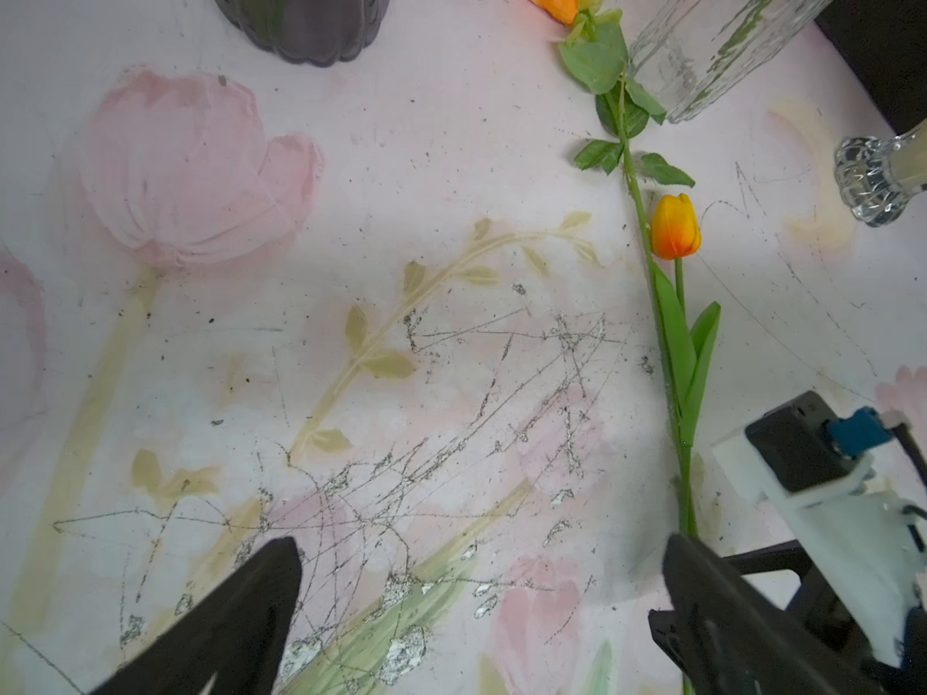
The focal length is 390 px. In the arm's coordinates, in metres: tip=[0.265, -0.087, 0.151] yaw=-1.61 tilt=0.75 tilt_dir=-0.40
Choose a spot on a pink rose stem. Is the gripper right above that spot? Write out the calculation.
Pink rose stem: at (31, 599)
Spot straight below the gripper: (407, 489)
Error right in the picture ≈ -0.157 m
Error up in the picture ≈ -0.035 m
Picture right, in the arm's axes = (cos(yaw), sin(yaw)) = (cos(-1.61), sin(-1.61)) = (-0.039, -0.999)
Picture up, in the arm's axes = (-sin(yaw), cos(yaw)) = (0.999, -0.039)
Move = error right × picture right + error up × picture up = -0.157 × (-0.039, -0.999) + (-0.035) × (0.999, -0.039) = (-0.029, 0.158) m
Target = tip + move = (0.265, -0.087) + (-0.029, 0.158) = (0.236, 0.071) m
Distance to move = √((-0.029)² + 0.158²) = 0.161 m
Lined up (within 0.02 m)? 0.161 ≥ 0.02, so no
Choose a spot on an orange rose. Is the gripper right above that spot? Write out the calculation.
Orange rose: at (676, 235)
Spot straight below the gripper: (407, 489)
Error right in the picture ≈ 0.179 m
Error up in the picture ≈ 0.156 m
Picture right, in the arm's axes = (cos(yaw), sin(yaw)) = (cos(-1.61), sin(-1.61)) = (-0.039, -0.999)
Picture up, in the arm's axes = (-sin(yaw), cos(yaw)) = (0.999, -0.039)
Move = error right × picture right + error up × picture up = 0.179 × (-0.039, -0.999) + 0.156 × (0.999, -0.039) = (0.149, -0.185) m
Target = tip + move = (0.265, -0.087) + (0.149, -0.185) = (0.414, -0.272) m
Distance to move = √(0.149² + (-0.185)²) = 0.238 m
Lined up (within 0.02 m)? 0.238 ≥ 0.02, so no
